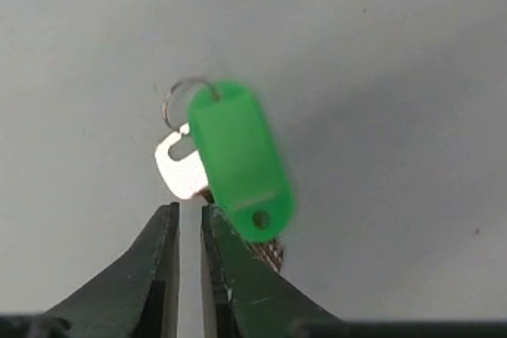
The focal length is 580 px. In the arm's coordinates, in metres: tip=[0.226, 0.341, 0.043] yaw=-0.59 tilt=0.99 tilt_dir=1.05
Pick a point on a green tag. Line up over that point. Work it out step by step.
Green tag: at (232, 135)
Where the gripper would land: (199, 216)
Error right in the picture ≈ 0.010 m
Error up in the picture ≈ 0.024 m
Picture right, in the arm's axes = (cos(yaw), sin(yaw)) = (cos(-0.59), sin(-0.59)) = (0.831, -0.556)
Picture up, in the arm's axes = (-sin(yaw), cos(yaw)) = (0.556, 0.831)
Move = error right * picture right + error up * picture up = 0.010 * (0.831, -0.556) + 0.024 * (0.556, 0.831) = (0.022, 0.014) m
Target = tip + move = (0.226, 0.341) + (0.022, 0.014) = (0.248, 0.355) m
Length of the move = sqrt(0.022^2 + 0.014^2) = 0.026 m
Lined up already (within 0.02 m)? 0.026 >= 0.02, so no
